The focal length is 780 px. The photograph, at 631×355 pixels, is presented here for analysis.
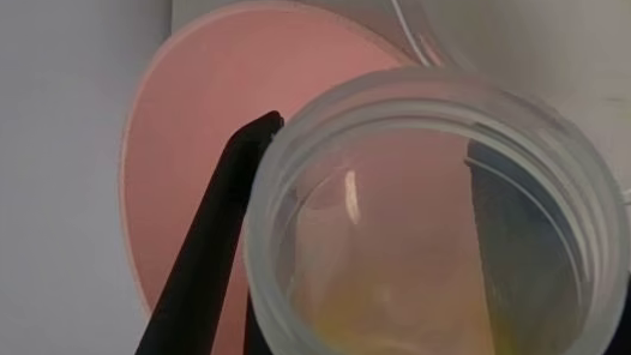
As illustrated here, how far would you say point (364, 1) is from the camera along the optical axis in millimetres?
264

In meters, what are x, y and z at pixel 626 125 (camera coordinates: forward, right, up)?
(0.224, 0.090, 0.015)

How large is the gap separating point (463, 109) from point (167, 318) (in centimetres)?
4.3

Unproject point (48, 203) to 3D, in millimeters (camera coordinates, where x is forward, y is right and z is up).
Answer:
(314, -108, -10)

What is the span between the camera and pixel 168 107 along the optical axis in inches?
9.51

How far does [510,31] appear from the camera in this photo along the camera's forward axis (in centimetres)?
23.5

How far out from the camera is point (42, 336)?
13.26 inches

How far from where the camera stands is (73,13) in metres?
0.291

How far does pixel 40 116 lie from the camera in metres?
0.296

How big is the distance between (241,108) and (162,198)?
41mm

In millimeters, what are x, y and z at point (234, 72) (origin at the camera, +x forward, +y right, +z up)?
(237, -25, 32)

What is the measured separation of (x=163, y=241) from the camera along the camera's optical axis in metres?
0.265

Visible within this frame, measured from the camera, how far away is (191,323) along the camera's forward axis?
8.6 cm

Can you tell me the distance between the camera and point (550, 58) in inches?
9.04
